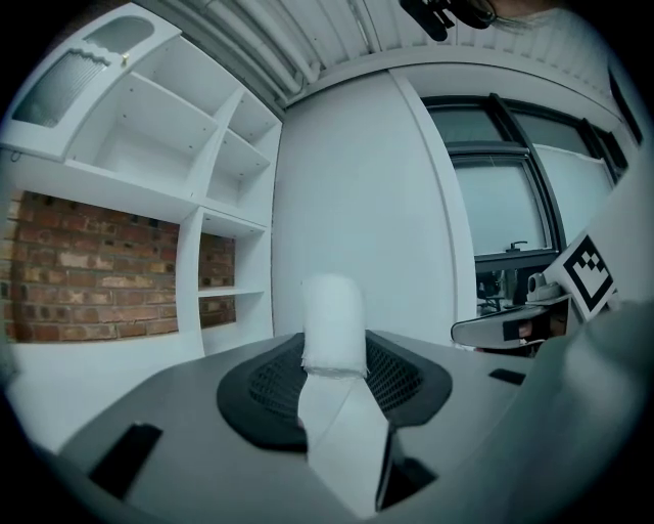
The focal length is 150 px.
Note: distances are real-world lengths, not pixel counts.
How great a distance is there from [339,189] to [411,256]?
1.713 feet

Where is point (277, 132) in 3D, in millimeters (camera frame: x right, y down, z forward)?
(-266, -685, 659)

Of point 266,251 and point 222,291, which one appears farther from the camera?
point 266,251

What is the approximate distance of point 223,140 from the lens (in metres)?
0.432

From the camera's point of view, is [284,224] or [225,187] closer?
[225,187]

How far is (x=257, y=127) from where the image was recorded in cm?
64.2

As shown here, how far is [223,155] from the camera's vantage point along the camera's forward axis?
0.502 meters

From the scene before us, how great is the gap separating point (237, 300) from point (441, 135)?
1831mm

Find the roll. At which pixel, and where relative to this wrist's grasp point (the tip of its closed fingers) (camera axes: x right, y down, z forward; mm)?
[334,321], offset (-3, -11, -8)

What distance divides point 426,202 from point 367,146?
48.1cm

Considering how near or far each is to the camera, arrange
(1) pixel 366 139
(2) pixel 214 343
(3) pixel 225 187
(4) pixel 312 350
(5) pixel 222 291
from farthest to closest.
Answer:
(1) pixel 366 139 > (3) pixel 225 187 > (2) pixel 214 343 > (5) pixel 222 291 > (4) pixel 312 350

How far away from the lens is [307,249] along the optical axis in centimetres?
88.0

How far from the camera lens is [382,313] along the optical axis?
676 mm

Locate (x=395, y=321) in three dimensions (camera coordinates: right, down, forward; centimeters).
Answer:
(31.6, 28.1, 64.7)

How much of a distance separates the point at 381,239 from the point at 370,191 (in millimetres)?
266

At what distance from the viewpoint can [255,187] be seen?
0.642 m

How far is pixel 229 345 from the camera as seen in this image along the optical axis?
52.2cm

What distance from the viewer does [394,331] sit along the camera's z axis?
642 millimetres
